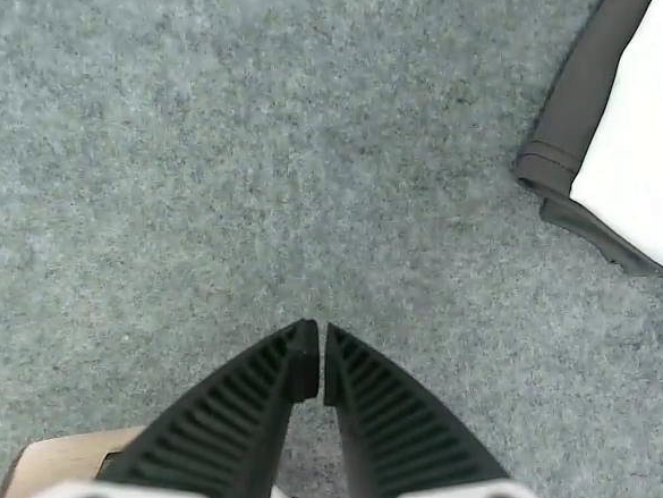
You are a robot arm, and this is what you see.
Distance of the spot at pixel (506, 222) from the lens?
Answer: 26.0 centimetres
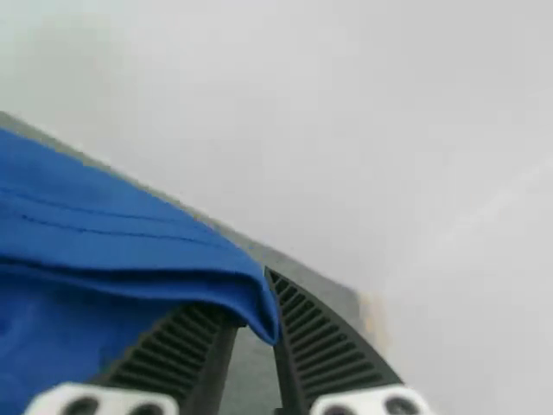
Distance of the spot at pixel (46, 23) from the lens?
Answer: 45.7 centimetres
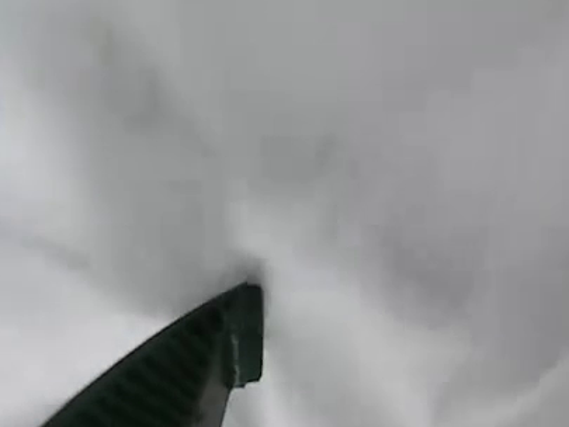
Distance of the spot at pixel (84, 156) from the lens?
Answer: 12.0 centimetres
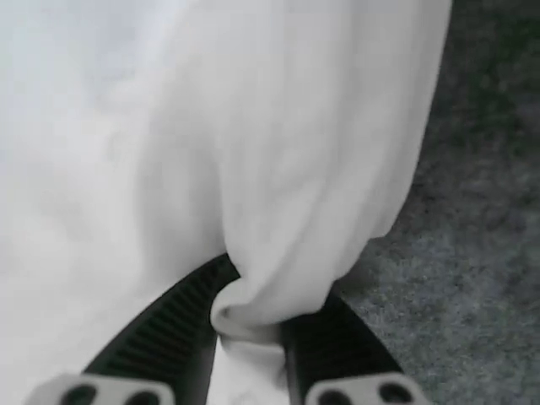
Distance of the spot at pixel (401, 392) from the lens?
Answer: 7.4 centimetres
